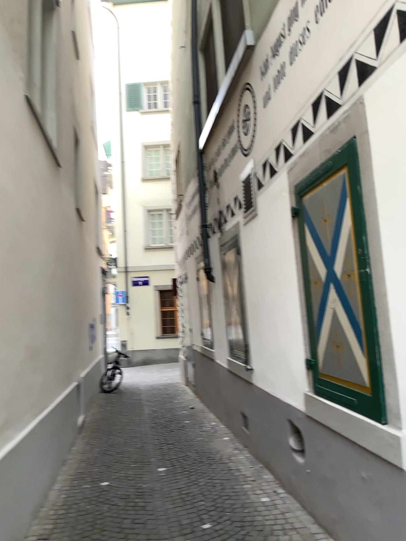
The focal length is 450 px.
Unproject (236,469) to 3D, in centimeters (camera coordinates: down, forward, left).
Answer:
(198, 447, -33)

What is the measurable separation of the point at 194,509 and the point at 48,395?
1.81 m

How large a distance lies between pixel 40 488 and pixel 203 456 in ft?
5.82

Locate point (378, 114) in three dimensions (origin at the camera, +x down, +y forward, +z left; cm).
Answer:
(-73, 214, -83)

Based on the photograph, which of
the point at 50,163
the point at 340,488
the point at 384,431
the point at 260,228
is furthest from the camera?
the point at 50,163

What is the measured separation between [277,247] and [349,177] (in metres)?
1.43

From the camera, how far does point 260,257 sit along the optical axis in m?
4.29

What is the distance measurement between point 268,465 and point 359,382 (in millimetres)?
2192

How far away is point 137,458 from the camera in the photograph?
4.93 metres

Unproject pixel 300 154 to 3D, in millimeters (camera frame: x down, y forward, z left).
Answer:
(-805, 3166, -676)

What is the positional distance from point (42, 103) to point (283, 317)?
3227 mm

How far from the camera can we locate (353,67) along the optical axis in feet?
7.72

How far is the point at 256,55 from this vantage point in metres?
4.08

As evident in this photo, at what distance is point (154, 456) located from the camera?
499 cm

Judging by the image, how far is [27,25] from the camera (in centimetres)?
415

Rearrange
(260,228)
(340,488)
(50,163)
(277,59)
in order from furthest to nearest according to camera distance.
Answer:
(50,163) > (260,228) > (277,59) > (340,488)

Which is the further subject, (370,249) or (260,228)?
(260,228)

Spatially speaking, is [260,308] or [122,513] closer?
[122,513]

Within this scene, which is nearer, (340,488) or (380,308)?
(380,308)

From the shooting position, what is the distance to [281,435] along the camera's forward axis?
12.9 feet

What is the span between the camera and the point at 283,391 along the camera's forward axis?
384 cm

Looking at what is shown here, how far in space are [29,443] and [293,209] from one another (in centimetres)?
276

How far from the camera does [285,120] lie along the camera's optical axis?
343cm
